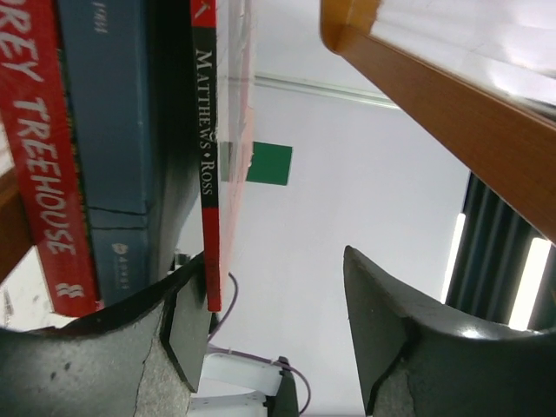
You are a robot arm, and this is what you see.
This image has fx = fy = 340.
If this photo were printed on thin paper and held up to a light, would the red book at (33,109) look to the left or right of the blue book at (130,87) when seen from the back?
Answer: right
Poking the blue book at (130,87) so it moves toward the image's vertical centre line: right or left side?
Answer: left
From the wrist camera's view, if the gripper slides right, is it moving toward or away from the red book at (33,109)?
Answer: away from
